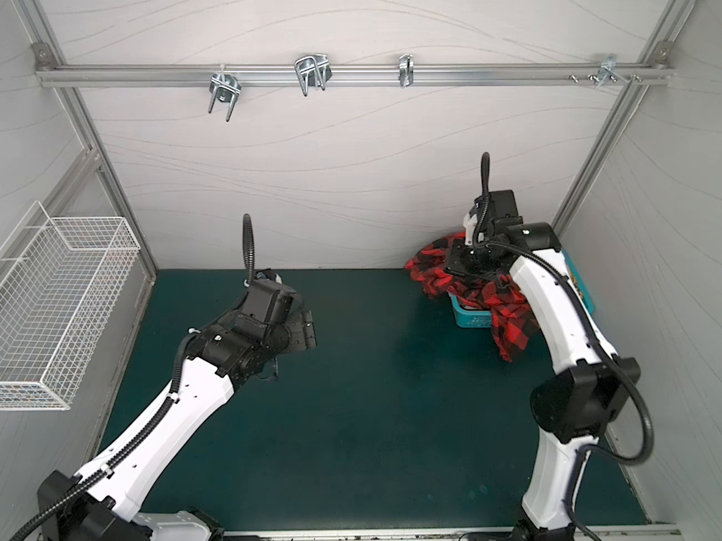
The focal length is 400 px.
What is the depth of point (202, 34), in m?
0.792
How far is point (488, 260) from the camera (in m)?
0.669
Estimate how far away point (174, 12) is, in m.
0.769
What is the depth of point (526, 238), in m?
0.611
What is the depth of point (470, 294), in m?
1.044
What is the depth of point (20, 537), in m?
0.372
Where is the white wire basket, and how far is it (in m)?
(9, 336), 0.674 m
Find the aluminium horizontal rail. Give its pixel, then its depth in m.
(48, 73), 0.788 m
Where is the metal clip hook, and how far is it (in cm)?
(406, 75), 80.6 cm
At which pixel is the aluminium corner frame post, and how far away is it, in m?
(44, 53), 0.785 m
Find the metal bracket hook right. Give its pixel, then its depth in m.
(609, 69), 0.787 m
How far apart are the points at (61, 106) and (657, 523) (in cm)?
152.8
